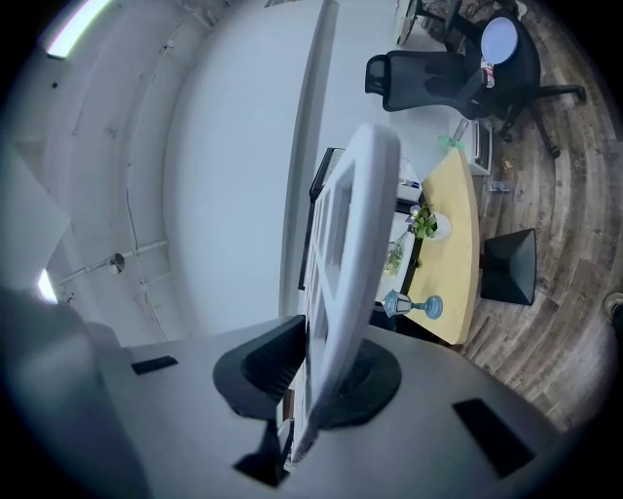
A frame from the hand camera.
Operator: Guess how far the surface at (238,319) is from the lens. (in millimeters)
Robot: approx. 1405 mm
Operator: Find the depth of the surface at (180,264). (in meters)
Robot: approx. 1.373 m
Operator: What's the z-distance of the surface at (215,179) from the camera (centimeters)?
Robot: approx. 105.8 cm
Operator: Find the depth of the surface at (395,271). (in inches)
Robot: approx. 22.4 in
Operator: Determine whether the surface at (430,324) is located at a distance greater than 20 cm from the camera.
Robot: yes
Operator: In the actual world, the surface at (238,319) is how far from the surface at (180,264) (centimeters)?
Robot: approx. 93.8 cm
